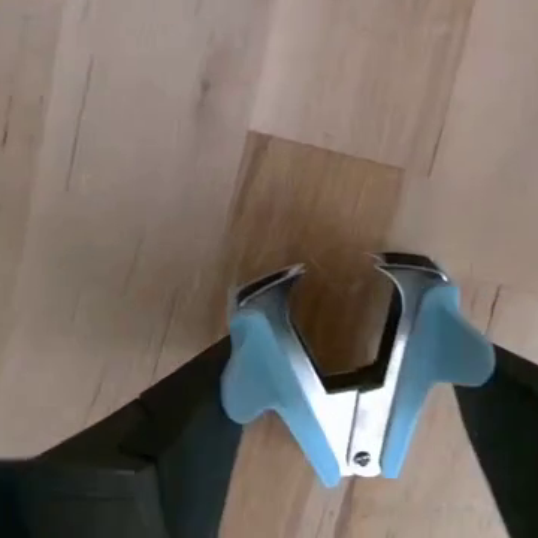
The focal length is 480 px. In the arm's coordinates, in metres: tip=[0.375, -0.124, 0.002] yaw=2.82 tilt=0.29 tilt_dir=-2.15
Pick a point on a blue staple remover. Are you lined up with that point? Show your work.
Blue staple remover: at (351, 380)
Spot straight below the gripper: (357, 351)
Error right in the image ≈ -0.002 m
Error up in the image ≈ -0.005 m
Image right, in the arm's axes = (cos(yaw), sin(yaw)) = (cos(2.82), sin(2.82)) = (-0.949, 0.316)
Image up, in the arm's axes = (-sin(yaw), cos(yaw)) = (-0.316, -0.949)
Move = error right × image right + error up × image up = -0.002 × (-0.949, 0.316) + (-0.005) × (-0.316, -0.949) = (0.003, 0.004) m
New position = tip + move = (0.375, -0.124) + (0.003, 0.004) = (0.378, -0.120) m
Distance to move = √(0.003² + 0.004²) = 0.005 m
Lined up (within 0.02 m)? 0.005 < 0.02, so yes
